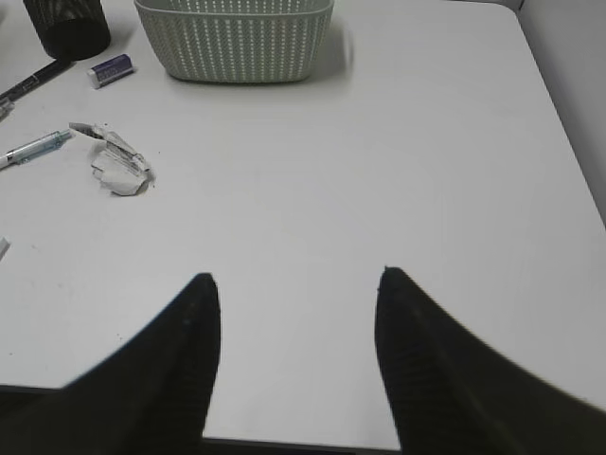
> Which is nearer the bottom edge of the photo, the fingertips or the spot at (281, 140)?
the fingertips
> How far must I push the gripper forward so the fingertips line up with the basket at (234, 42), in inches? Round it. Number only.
16
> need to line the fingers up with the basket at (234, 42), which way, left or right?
left
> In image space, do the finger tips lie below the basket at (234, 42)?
yes
